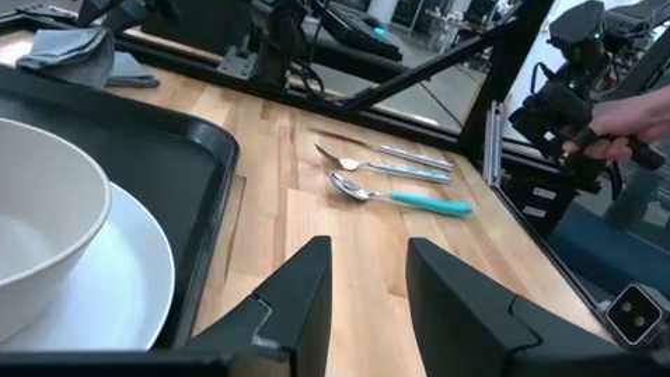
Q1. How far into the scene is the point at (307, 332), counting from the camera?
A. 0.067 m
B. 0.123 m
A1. A

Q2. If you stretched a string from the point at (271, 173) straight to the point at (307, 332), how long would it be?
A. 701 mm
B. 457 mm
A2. B

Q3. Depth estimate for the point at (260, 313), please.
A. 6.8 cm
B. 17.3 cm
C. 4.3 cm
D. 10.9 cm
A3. A

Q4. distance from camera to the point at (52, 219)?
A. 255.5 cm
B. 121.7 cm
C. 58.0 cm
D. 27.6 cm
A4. D

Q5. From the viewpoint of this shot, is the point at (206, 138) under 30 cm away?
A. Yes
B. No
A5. B

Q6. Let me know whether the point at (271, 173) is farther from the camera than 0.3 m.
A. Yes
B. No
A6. A

